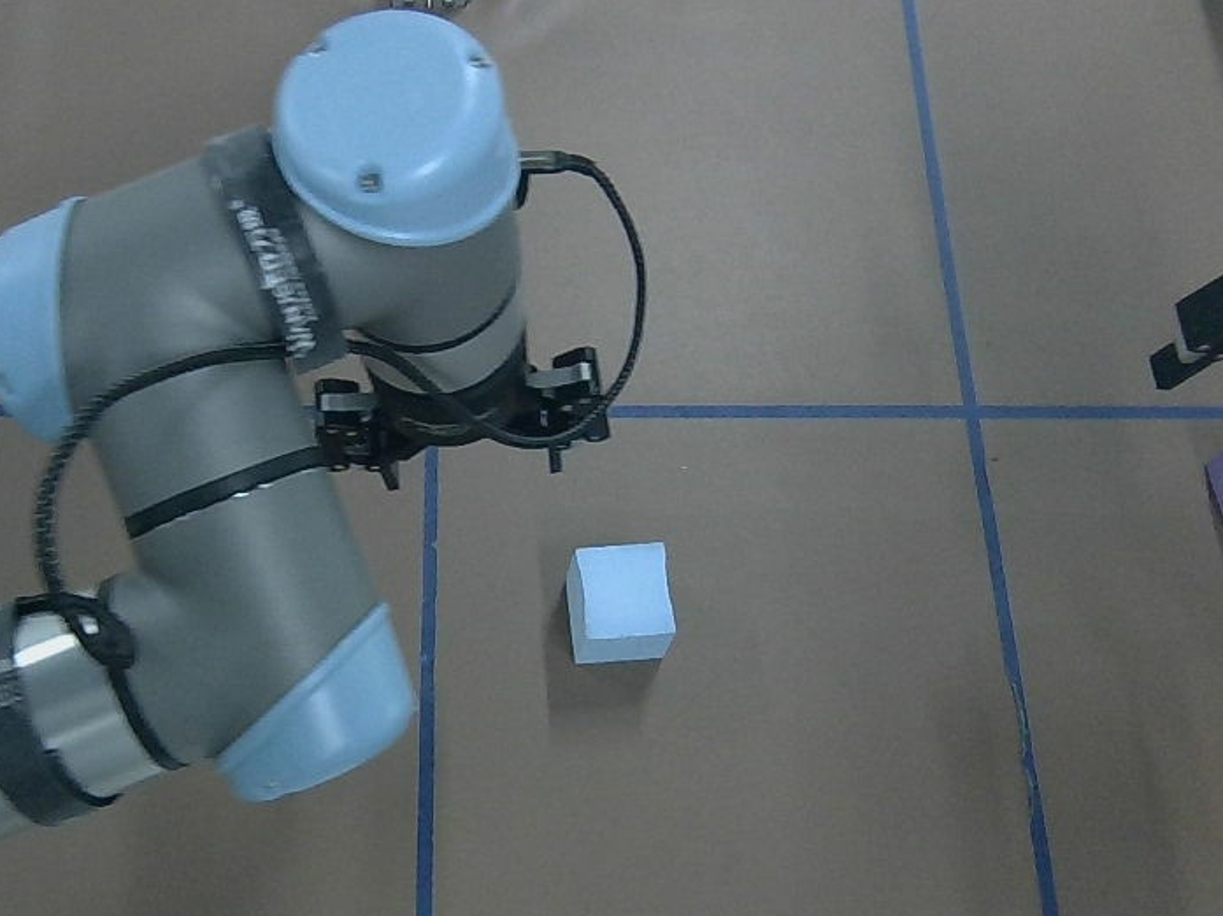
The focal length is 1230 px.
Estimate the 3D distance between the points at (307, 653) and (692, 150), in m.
0.712
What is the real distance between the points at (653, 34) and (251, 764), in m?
0.821
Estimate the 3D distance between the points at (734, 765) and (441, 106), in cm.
54.1
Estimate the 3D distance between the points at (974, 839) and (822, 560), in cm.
20.8
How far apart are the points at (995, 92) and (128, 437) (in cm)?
88.4
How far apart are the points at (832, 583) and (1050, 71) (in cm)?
50.9
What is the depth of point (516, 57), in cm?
102.0
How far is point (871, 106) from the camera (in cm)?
100.5
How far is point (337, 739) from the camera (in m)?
0.419
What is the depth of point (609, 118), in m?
0.994
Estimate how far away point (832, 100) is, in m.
1.005
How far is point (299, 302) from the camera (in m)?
0.423
